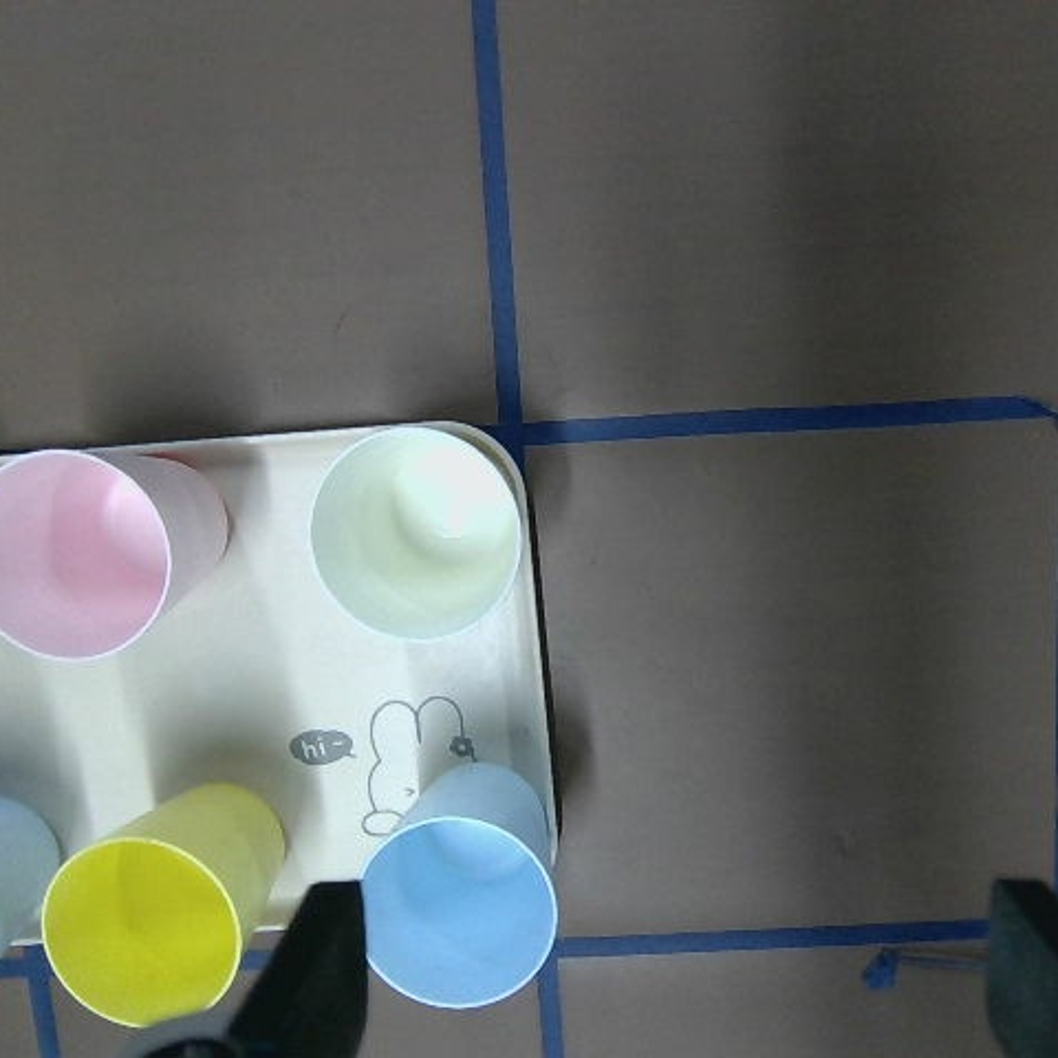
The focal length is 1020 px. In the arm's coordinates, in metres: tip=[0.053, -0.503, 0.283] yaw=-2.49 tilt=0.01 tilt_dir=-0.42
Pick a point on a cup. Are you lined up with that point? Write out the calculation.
Cup: at (457, 887)
Where the gripper would land: (644, 595)
Error right in the image ≈ -0.085 m
Error up in the image ≈ -0.126 m
Image right, in the arm's axes = (cos(yaw), sin(yaw)) = (cos(-2.49), sin(-2.49)) = (-0.795, -0.606)
Image up, in the arm's axes = (-sin(yaw), cos(yaw)) = (0.606, -0.795)
Move = error right × image right + error up × image up = -0.085 × (-0.795, -0.606) + (-0.126) × (0.606, -0.795) = (-0.009, 0.152) m
New position = tip + move = (0.053, -0.503) + (-0.009, 0.152) = (0.044, -0.351) m
Distance to move = √((-0.009)² + 0.152²) = 0.152 m
Lined up (within 0.02 m)? 0.152 ≥ 0.02, so no
